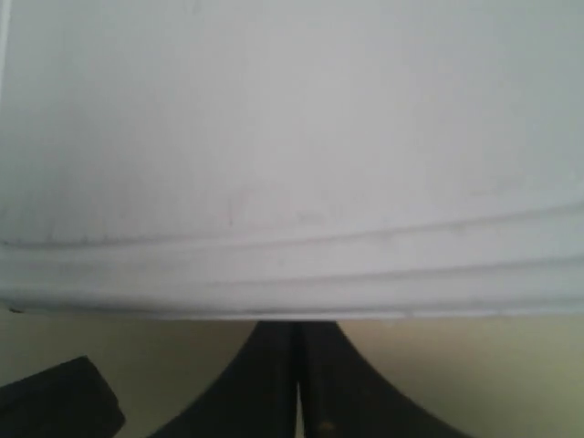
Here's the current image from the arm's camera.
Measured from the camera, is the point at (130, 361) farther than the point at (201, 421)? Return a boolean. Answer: True
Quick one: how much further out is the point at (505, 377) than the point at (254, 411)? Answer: Around 0.061 metres deeper.
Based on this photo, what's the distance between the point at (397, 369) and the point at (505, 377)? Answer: Estimated: 0.031 metres.
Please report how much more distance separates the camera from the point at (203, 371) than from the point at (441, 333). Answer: Something like 0.039 metres.
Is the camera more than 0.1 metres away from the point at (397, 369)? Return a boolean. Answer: True
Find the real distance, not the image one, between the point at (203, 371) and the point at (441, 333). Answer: Close to 0.093 metres.
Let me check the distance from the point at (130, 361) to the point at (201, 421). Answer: Roughly 0.145 metres in a straight line.
